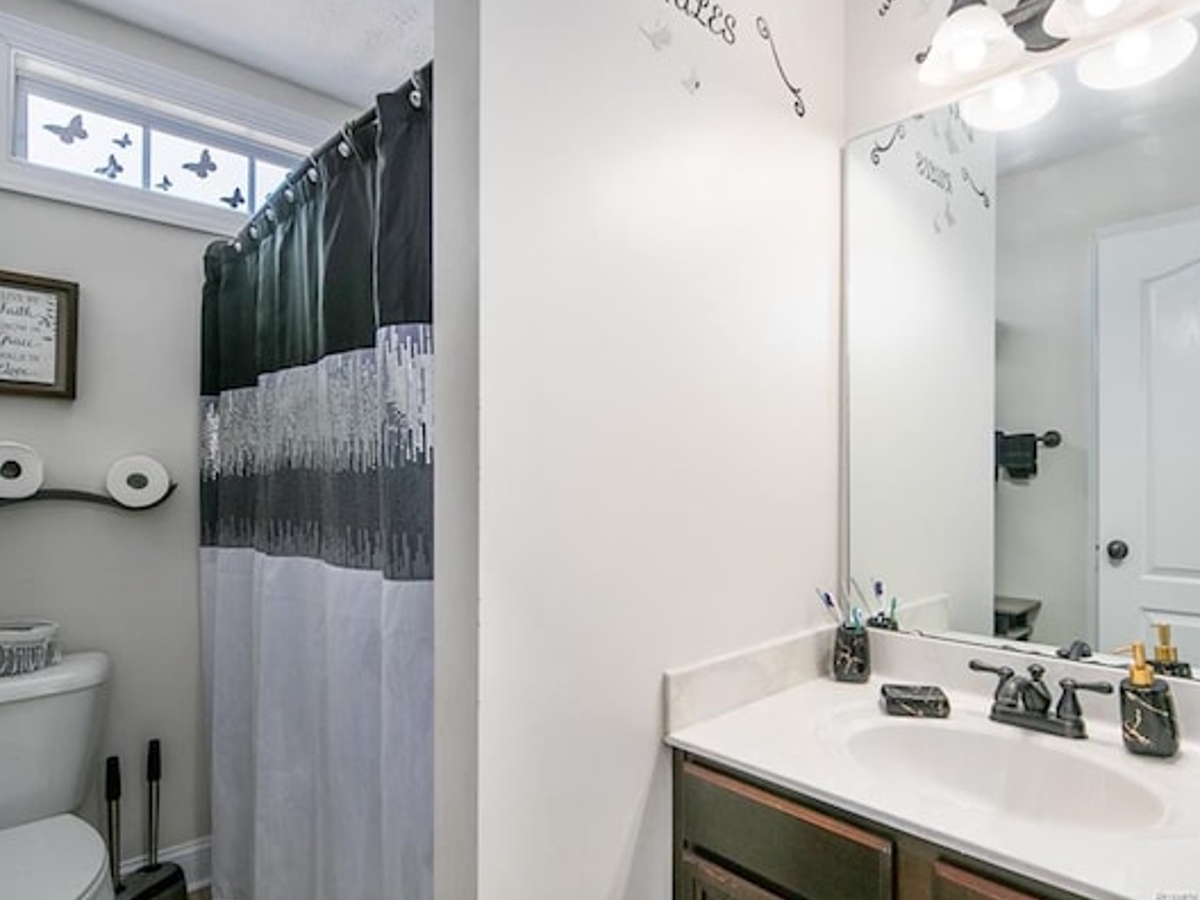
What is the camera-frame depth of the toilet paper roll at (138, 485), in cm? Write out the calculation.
Opposite edges: (104, 482), (172, 482)
Physical size across the view ≈ 19.3 cm
Size in pixels = 172 − 104 = 68 px
Focal length ≈ 710 px
Depth = focal length × physical size ÷ size in pixels = 710 × 19.3 ÷ 68 = 201.5 cm
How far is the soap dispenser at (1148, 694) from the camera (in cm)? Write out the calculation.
Opposite edges: (1142, 644), (1152, 758)
Physical size across the view ≈ 17.1 cm
Size in pixels = √((1152 − 1142)² + (758 − 644)²) = 114 px
Depth = focal length × physical size ÷ size in pixels = 710 × 17.1 ÷ 114 = 106.5 cm
